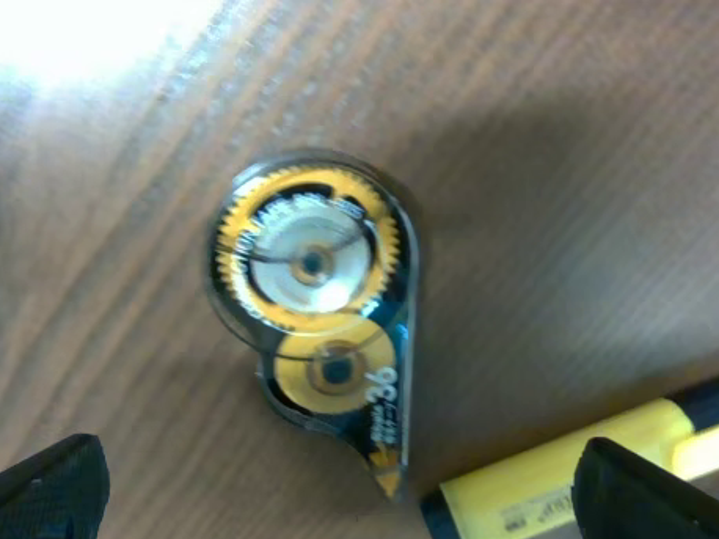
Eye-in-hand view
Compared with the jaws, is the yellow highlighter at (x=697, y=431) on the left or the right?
right
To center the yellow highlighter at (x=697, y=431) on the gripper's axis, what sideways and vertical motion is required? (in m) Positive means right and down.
0.109, 0.034
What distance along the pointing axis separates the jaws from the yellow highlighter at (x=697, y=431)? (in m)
0.046
